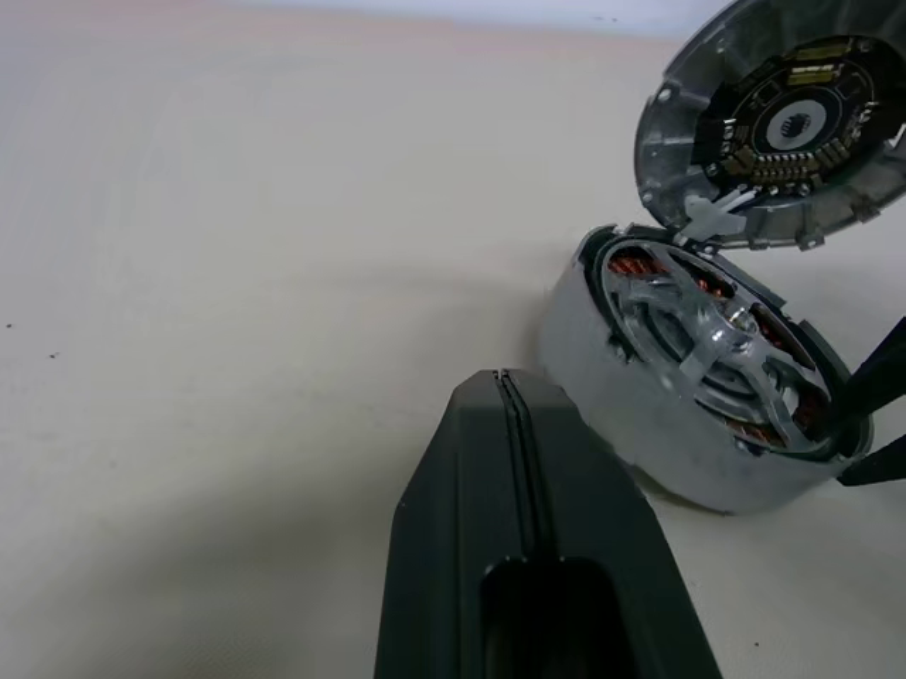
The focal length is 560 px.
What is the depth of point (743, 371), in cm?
15.6
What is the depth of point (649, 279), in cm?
16.2
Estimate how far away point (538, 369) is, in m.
0.182
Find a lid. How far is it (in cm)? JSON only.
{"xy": [769, 147], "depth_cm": 15.8}
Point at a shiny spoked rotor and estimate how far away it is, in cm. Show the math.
Location: (705, 333)
Edge pixels: (604, 257), (814, 423)
Size in the image = sqrt((814 - 604)**2 + (423 - 257)**2) = 268 px
Real size ~ 7.5 cm
Distance from the camera = focal length * real size / size in the image = 560 * 7.5 / 268 = 15.7 cm
